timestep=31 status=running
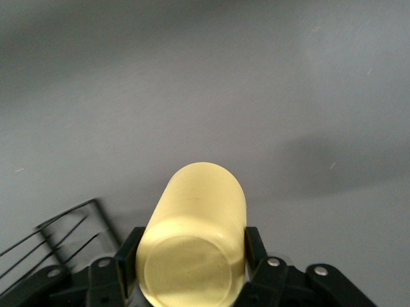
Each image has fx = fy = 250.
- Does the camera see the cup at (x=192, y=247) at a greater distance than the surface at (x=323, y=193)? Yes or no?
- no
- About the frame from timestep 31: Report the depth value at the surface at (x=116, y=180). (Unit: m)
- 0.390 meters
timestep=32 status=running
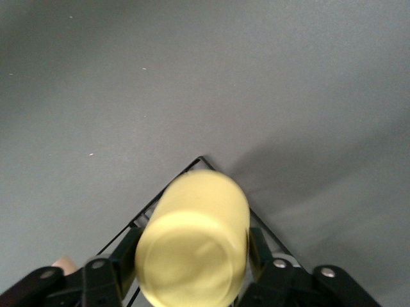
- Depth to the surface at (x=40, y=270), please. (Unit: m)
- 0.103 meters
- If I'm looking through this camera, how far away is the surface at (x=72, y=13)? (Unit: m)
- 0.295 meters
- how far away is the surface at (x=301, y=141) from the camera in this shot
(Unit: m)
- 0.276 meters
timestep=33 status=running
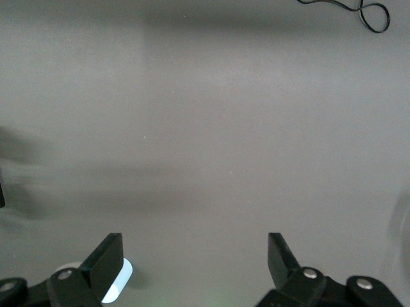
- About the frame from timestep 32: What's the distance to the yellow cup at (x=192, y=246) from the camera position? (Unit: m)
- 0.129 meters
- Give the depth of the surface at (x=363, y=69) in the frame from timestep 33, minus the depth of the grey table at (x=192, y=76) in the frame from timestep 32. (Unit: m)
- 0.262 meters
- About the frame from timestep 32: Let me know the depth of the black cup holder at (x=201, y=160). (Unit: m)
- 0.298 meters
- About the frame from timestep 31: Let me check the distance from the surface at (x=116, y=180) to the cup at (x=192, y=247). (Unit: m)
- 0.303 meters
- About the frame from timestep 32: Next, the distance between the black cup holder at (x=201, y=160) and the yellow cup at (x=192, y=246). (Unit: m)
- 0.173 meters
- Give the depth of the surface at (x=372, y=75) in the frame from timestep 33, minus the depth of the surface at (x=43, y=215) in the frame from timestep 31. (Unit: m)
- 0.118 meters
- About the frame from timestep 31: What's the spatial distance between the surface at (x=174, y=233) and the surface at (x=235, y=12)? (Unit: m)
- 0.289 meters
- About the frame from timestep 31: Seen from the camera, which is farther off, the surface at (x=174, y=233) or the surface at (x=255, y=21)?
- the surface at (x=255, y=21)
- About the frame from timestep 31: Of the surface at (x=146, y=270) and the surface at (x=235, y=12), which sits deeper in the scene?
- the surface at (x=235, y=12)
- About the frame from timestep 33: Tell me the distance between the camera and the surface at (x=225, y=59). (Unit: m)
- 0.533 meters
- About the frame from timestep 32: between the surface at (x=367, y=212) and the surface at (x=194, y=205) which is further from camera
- the surface at (x=367, y=212)
